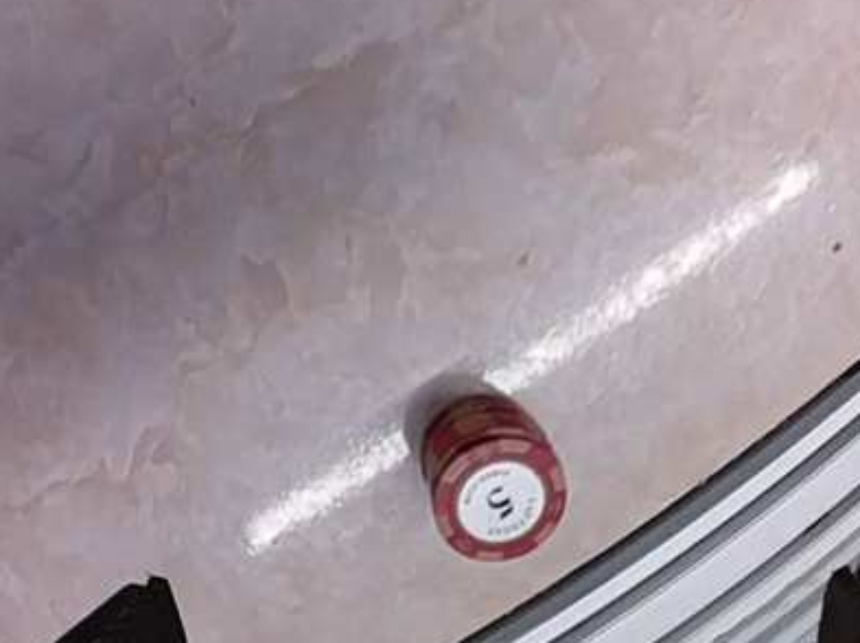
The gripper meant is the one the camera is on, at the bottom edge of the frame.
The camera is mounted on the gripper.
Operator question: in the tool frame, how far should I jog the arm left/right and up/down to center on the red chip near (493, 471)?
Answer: Right 0.1 cm, down 6.3 cm.
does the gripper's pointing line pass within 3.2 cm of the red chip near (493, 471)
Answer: No.
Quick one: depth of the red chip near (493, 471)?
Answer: Approximately 21.3 cm.
